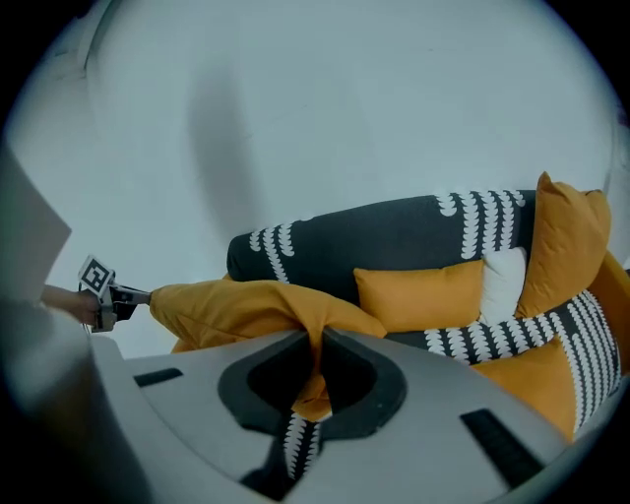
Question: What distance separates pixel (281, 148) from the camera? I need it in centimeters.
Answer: about 35 cm

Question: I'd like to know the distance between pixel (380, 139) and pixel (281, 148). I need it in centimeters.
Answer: about 26 cm

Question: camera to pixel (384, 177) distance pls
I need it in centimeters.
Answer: about 34 cm

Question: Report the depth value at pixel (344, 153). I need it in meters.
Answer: about 0.33 m

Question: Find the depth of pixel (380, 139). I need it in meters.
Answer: about 0.29 m

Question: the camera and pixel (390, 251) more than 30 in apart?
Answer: no

